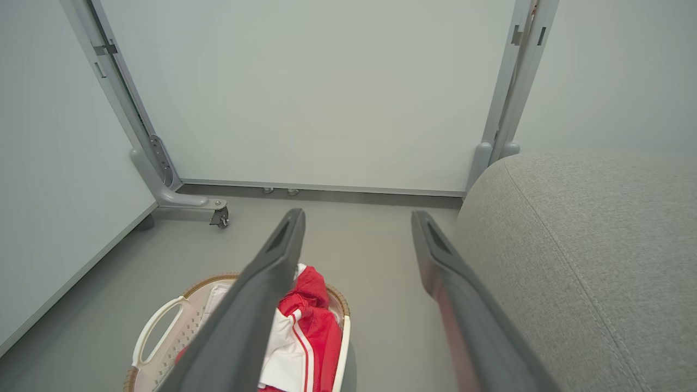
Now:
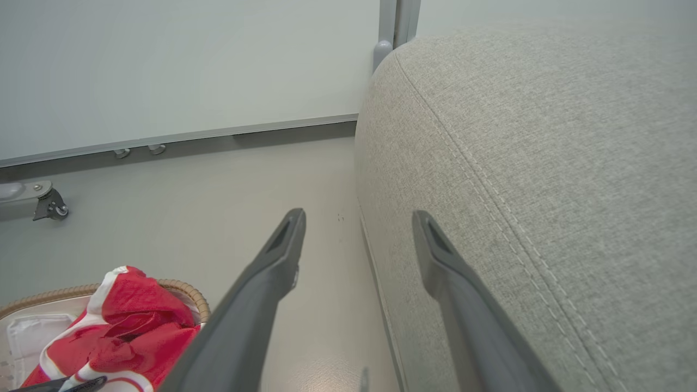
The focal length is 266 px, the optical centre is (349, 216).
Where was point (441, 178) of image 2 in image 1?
[536, 248]
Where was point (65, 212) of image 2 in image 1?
[227, 223]
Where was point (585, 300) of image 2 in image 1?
[615, 318]
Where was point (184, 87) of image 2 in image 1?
[331, 155]
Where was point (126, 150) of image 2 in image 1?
[271, 189]
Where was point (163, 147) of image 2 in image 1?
[297, 191]
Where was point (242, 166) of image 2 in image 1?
[352, 216]
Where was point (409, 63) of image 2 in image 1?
[516, 173]
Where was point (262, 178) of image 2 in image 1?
[368, 227]
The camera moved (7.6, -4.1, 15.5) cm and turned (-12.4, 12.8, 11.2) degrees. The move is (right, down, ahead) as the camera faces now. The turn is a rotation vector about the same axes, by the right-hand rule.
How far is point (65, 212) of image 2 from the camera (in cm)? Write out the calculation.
Same point in image 1: (227, 223)
Lens distortion: too large to triangulate
Depth ≈ 58.2 cm
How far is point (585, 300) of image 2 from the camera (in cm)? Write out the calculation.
Same point in image 1: (615, 318)
Lens distortion: too large to triangulate
Depth ≈ 11.0 cm
